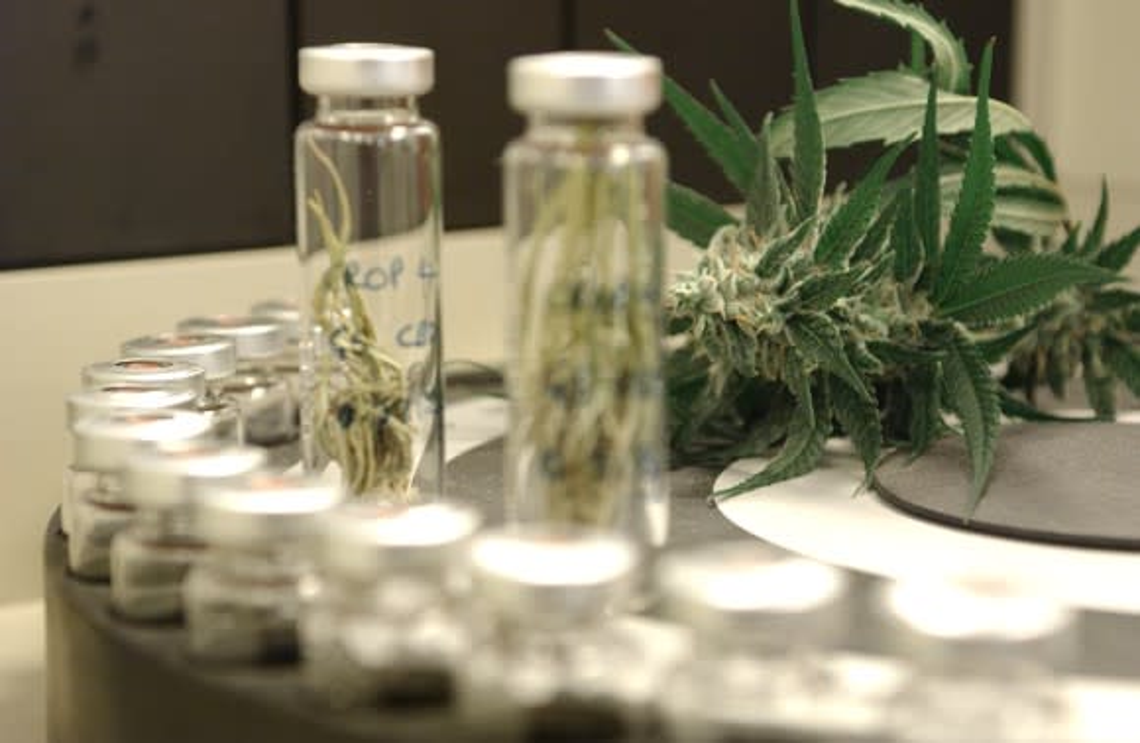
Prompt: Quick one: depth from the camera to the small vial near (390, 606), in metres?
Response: 0.371

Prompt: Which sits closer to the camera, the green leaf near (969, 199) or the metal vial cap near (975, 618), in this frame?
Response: metal vial cap

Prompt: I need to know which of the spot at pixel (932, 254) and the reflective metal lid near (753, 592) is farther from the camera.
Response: spot at pixel (932, 254)

